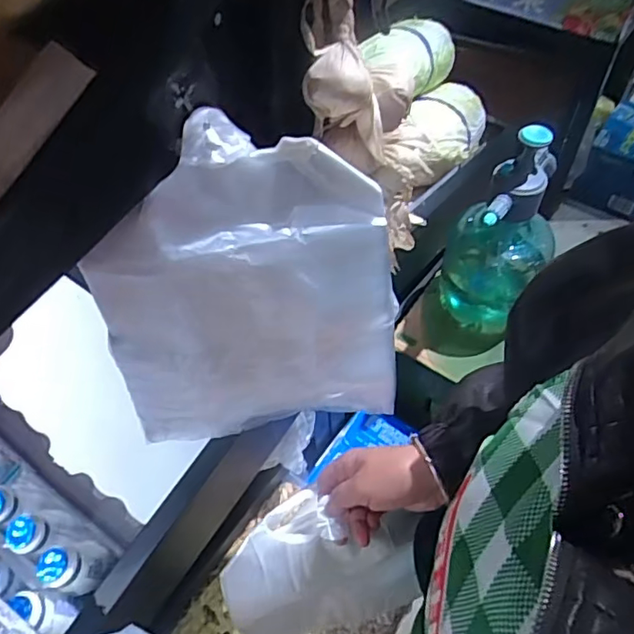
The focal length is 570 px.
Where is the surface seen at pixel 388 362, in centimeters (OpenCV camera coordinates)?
(6.4, 4.0, 50.4)

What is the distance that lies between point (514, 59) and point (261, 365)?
1.440 m

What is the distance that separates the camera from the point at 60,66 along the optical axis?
0.964 ft

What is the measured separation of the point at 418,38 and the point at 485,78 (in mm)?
757

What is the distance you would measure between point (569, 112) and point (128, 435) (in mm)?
1557

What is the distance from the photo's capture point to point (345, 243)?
0.441m

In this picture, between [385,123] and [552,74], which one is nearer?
[385,123]

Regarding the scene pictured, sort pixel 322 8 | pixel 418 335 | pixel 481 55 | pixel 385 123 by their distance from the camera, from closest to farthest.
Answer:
pixel 322 8, pixel 385 123, pixel 418 335, pixel 481 55

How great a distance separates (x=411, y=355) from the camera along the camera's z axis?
93.3 centimetres

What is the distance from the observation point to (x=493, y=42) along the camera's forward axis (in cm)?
151.3

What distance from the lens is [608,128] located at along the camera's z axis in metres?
1.855

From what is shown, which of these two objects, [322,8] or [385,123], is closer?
[322,8]

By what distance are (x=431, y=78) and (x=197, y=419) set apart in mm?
726

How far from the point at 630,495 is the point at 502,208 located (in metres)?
0.563

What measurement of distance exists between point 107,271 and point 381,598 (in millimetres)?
510

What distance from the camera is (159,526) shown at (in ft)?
2.034

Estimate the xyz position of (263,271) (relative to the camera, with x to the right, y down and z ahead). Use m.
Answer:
(-0.041, -0.035, 0.437)

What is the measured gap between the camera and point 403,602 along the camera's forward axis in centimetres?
69.8

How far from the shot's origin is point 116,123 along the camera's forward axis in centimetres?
33.7

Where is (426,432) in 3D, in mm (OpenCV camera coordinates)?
(96, 100, 495)

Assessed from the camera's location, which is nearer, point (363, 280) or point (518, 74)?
point (363, 280)

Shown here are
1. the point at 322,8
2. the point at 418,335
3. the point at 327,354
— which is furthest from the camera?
the point at 418,335

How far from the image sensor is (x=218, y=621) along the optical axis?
0.786 meters
